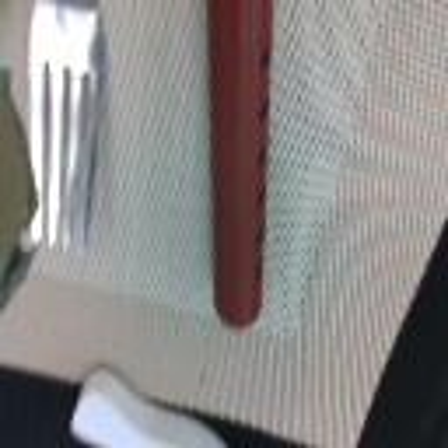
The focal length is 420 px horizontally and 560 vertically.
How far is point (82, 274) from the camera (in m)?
0.176
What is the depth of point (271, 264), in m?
0.177
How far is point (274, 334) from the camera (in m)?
0.191
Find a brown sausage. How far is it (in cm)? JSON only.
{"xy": [239, 159], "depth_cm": 14.8}
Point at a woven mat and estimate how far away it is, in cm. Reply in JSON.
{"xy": [351, 229], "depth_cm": 17.2}
